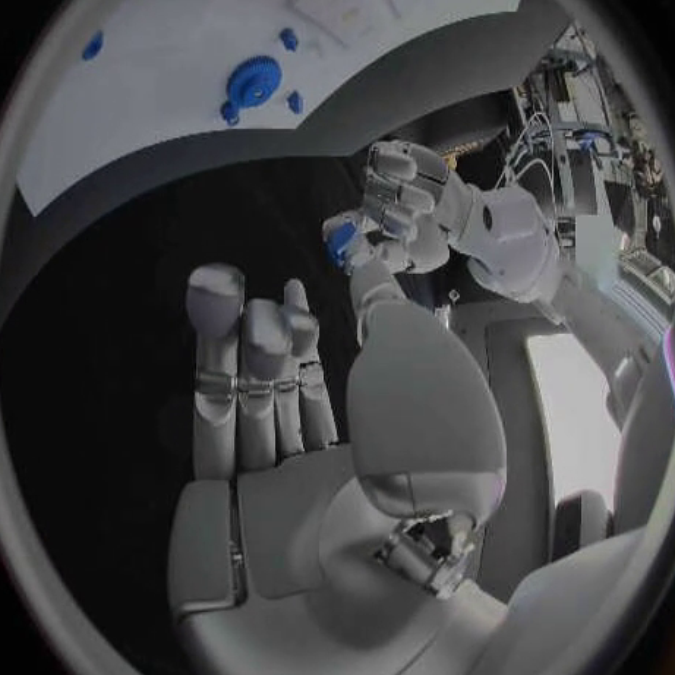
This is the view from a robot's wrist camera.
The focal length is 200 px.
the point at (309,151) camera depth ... 16 inches
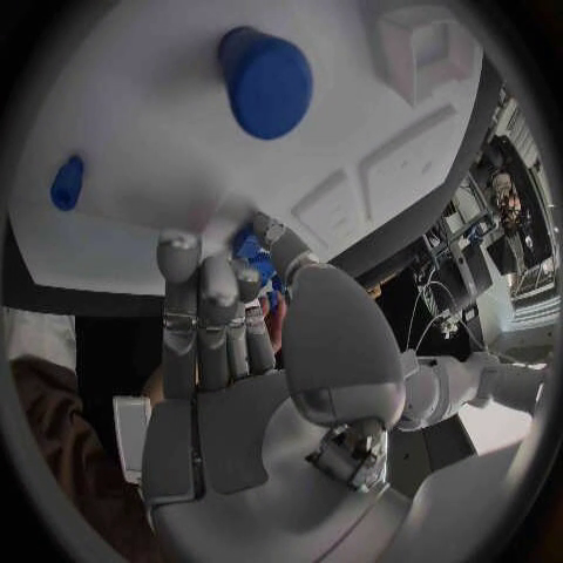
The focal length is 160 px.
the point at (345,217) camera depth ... 6 inches
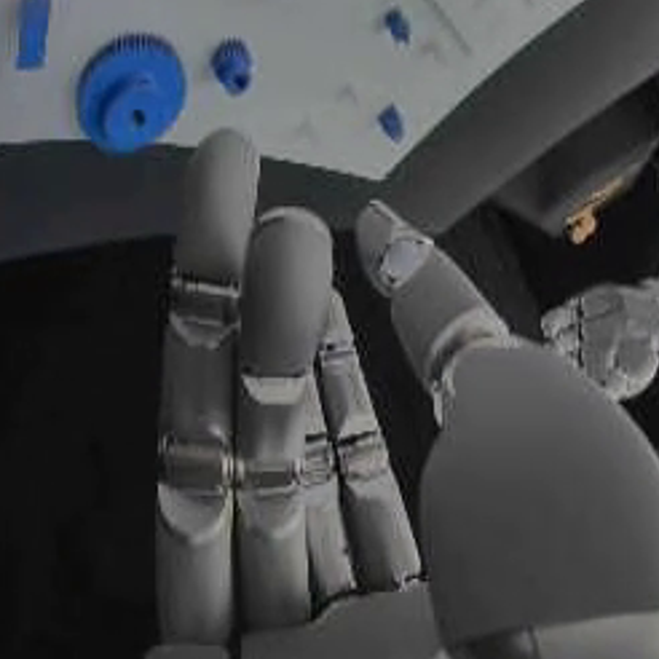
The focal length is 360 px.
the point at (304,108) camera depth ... 10 inches
